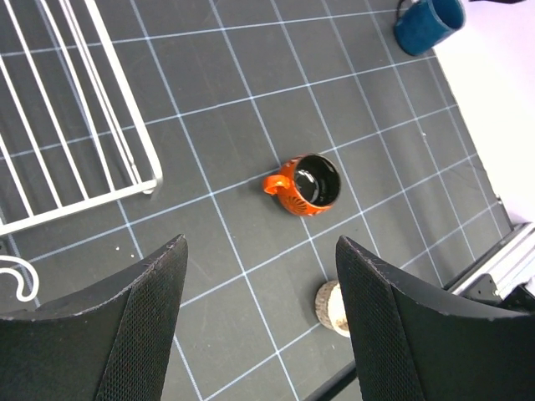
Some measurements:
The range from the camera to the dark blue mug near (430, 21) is 0.557 m.
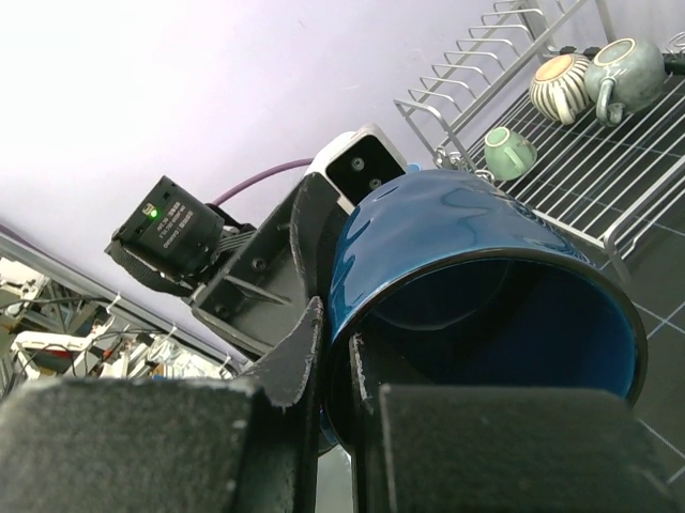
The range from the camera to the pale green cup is 0.679 m.
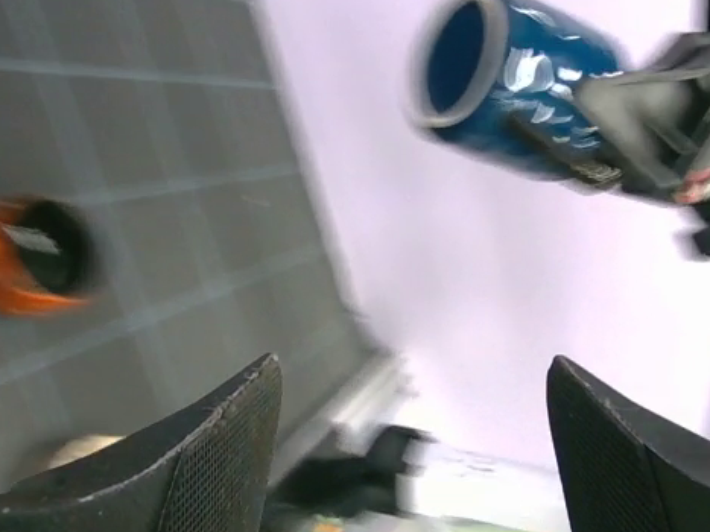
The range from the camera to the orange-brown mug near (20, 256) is 0.398 m.
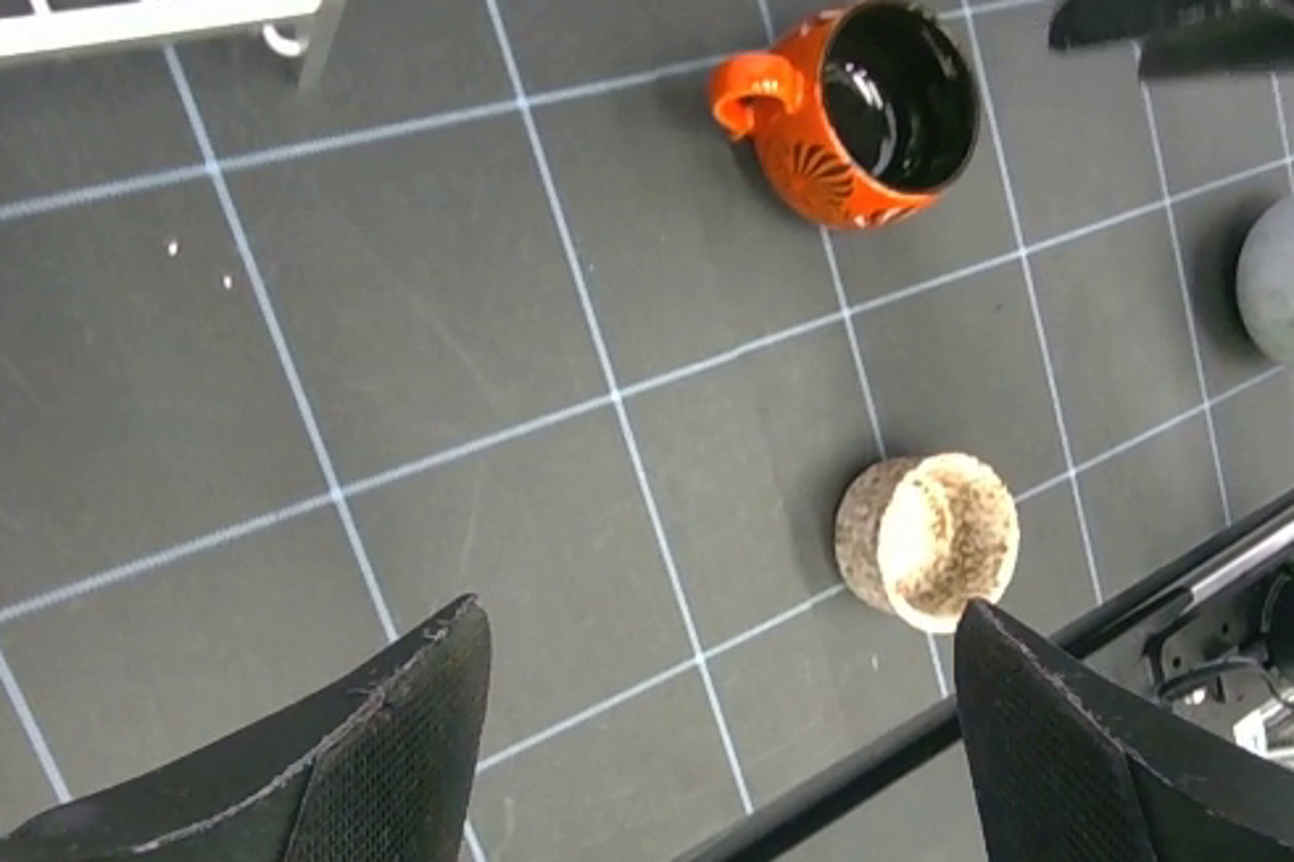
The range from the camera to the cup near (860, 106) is 0.405 m.
